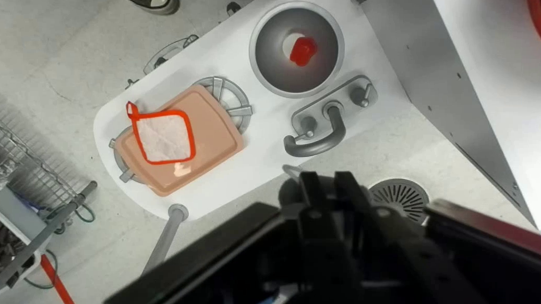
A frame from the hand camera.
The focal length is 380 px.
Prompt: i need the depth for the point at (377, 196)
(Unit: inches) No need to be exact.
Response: It's 48 in away.

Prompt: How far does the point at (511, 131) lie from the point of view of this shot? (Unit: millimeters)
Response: It's about 303 mm away.

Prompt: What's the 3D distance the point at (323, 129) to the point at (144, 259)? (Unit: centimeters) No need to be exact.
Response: Roughly 107 cm in a straight line.

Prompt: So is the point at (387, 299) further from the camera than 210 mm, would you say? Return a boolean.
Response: False

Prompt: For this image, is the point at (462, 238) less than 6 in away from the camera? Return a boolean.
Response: True

